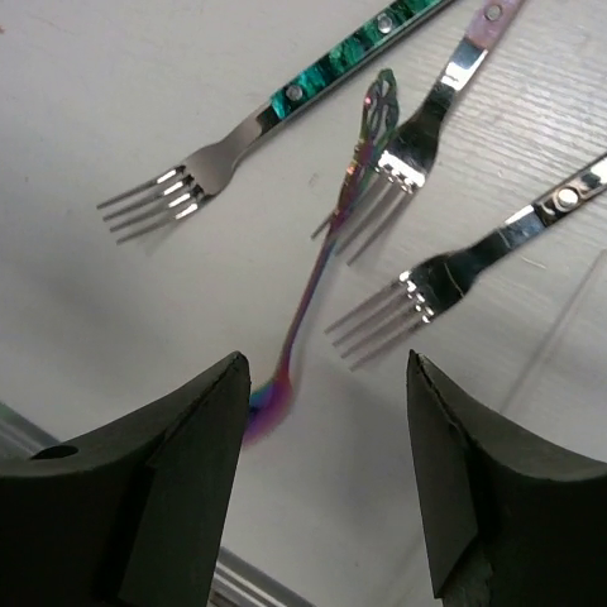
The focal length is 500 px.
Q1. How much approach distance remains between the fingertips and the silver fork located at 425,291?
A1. 64mm

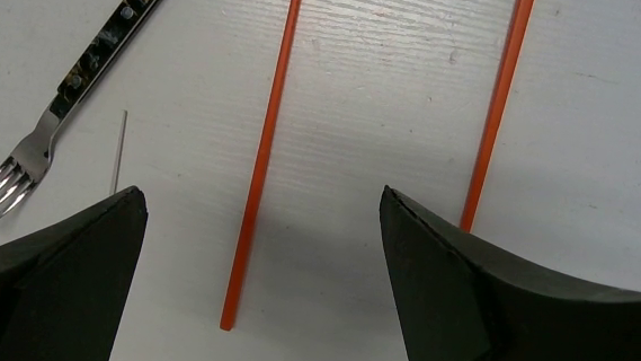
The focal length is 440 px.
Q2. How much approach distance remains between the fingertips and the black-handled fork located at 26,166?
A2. 72mm

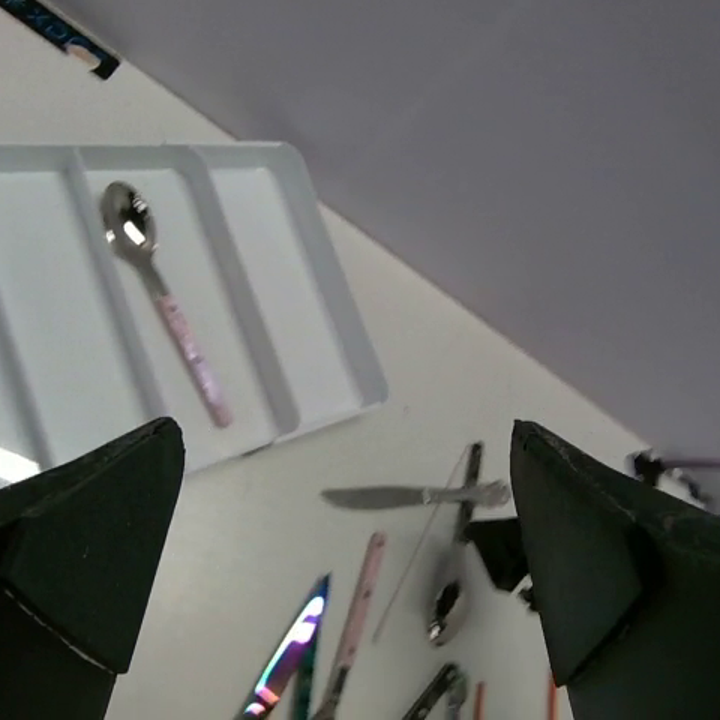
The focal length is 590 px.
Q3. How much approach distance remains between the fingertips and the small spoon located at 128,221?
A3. 297mm

